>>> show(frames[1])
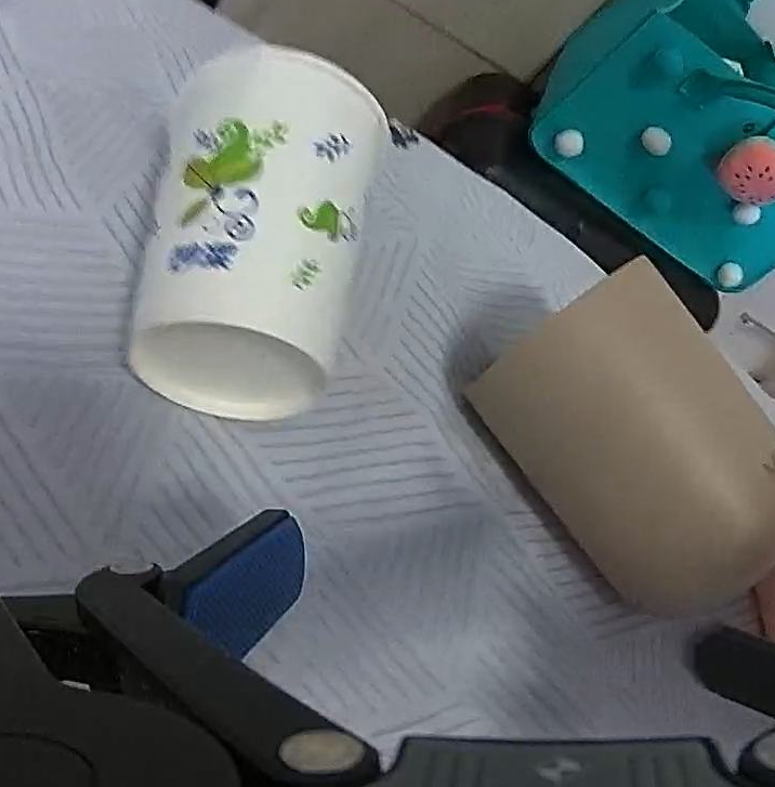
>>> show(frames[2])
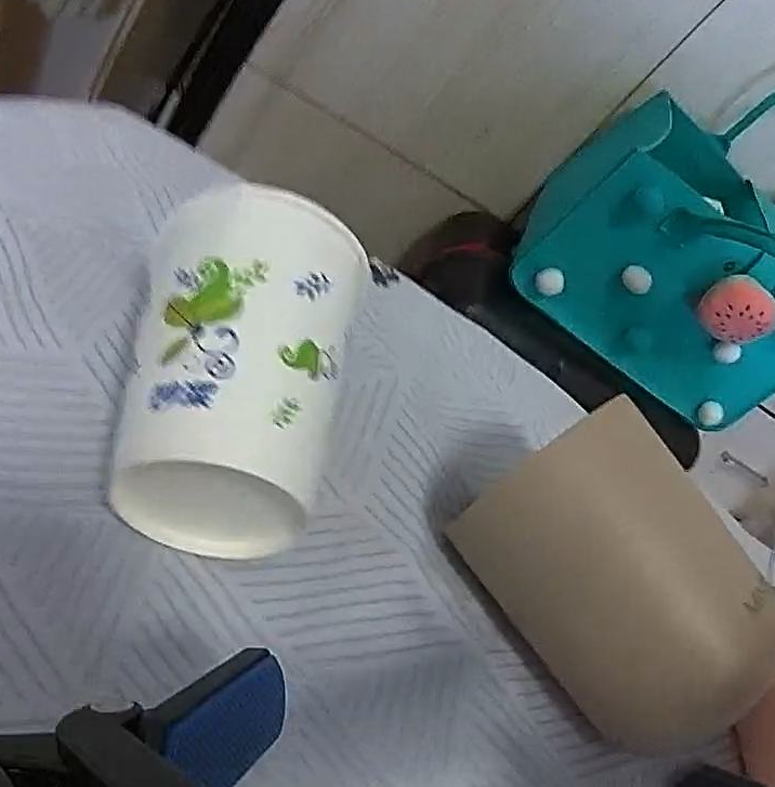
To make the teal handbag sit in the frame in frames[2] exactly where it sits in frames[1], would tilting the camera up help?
no
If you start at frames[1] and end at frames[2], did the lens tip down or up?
up
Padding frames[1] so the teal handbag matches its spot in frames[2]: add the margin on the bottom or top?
top
